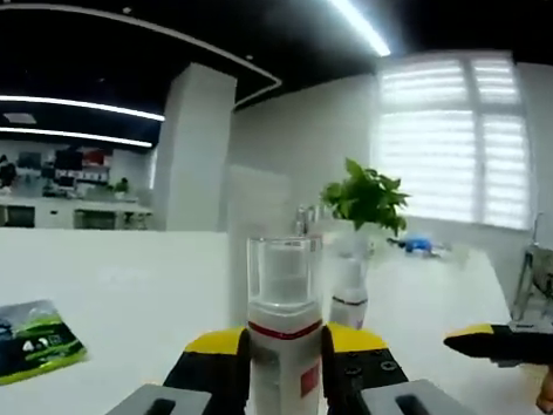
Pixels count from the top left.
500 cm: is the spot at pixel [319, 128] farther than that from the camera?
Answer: no
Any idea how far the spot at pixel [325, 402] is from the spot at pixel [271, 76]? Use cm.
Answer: Estimated: 335.3 cm.
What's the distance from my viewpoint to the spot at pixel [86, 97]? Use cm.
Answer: Somewhere near 319.9 cm.
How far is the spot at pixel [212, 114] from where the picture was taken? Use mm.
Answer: Depth: 2779 mm.
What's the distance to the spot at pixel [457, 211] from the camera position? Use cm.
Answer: Maybe 177.8 cm.
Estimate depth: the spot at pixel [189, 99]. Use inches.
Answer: I'd say 100.7 in.
